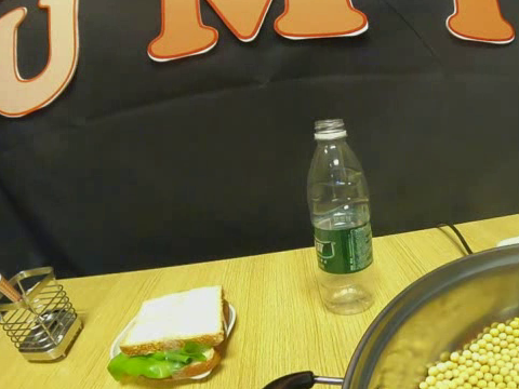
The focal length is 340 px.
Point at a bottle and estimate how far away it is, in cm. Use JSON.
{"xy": [336, 184], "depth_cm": 30.4}
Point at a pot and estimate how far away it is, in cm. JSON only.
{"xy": [418, 327], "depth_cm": 17.2}
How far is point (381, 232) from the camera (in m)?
0.60
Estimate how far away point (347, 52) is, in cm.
46.2
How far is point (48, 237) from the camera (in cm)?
56.7
